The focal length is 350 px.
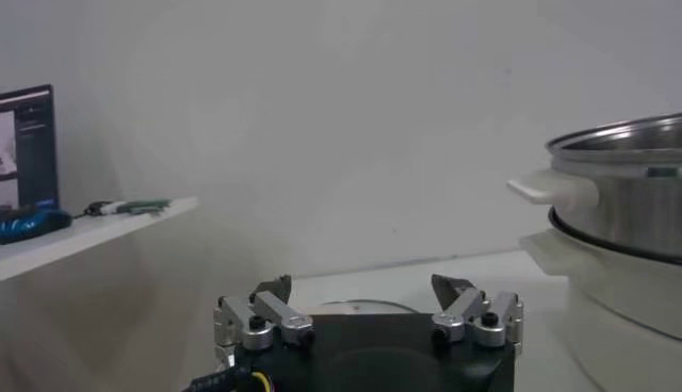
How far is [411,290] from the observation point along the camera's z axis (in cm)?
56.8

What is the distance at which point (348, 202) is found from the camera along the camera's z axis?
67.6 cm

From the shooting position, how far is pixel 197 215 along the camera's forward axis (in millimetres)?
723

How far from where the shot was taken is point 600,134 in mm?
389

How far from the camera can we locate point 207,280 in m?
0.75

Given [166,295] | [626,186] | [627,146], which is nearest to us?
[626,186]

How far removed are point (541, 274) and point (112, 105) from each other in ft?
2.80

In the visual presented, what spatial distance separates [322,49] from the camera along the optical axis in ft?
2.06

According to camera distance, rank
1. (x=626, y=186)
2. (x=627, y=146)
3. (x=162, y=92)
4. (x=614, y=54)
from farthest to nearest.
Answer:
(x=162, y=92)
(x=614, y=54)
(x=627, y=146)
(x=626, y=186)

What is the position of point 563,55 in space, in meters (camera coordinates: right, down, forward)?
(0.366, -0.240, 0.579)

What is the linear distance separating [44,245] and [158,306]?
18.73 inches

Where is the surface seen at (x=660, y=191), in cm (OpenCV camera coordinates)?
(19.5, -0.5, 21.4)

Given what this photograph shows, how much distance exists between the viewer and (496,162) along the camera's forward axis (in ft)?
2.06

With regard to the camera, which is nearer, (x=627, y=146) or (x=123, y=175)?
(x=627, y=146)

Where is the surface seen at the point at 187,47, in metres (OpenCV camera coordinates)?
(-0.299, -0.289, 0.661)

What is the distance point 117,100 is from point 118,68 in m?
0.06

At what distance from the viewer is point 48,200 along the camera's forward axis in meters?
0.60

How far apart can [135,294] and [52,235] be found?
41.3 cm

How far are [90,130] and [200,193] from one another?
27.0 cm

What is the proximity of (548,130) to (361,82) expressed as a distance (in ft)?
1.11

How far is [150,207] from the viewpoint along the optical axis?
49.4cm

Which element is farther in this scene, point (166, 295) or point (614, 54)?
point (166, 295)

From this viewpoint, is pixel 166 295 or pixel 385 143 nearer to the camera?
pixel 385 143
